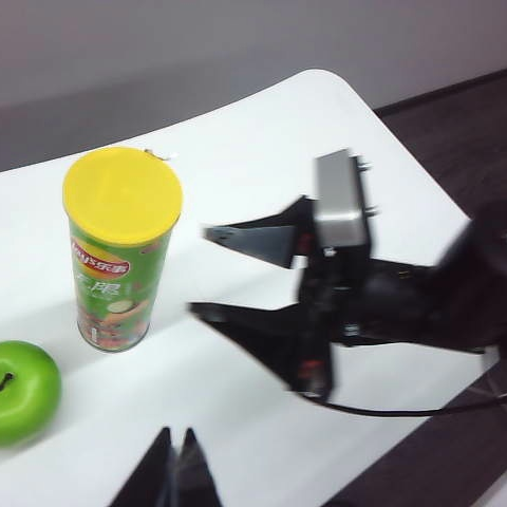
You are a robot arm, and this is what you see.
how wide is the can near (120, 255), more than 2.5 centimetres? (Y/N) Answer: Y.
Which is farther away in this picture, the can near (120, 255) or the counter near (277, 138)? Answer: The counter.
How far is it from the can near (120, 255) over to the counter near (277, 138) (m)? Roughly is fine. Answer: 0.40 metres.
